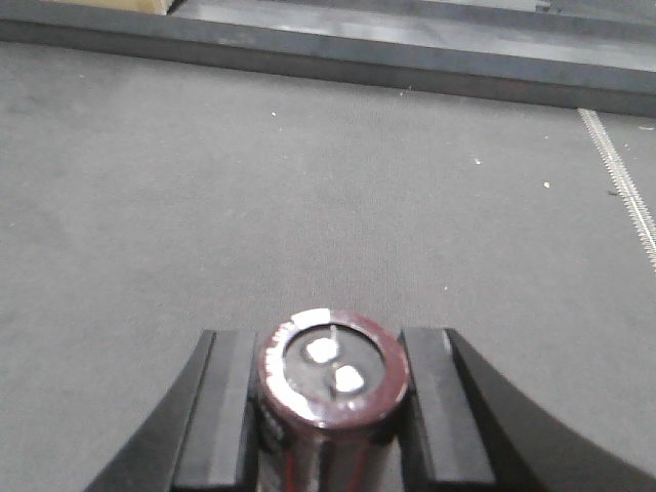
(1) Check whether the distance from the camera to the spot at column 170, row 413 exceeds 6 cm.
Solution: yes
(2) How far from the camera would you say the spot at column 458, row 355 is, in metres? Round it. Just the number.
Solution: 0.10
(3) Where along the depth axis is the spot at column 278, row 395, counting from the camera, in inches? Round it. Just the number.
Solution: 4
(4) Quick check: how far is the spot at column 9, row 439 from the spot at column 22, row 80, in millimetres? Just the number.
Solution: 618
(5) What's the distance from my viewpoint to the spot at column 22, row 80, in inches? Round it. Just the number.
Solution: 32
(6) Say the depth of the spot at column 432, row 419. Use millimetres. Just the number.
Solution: 85
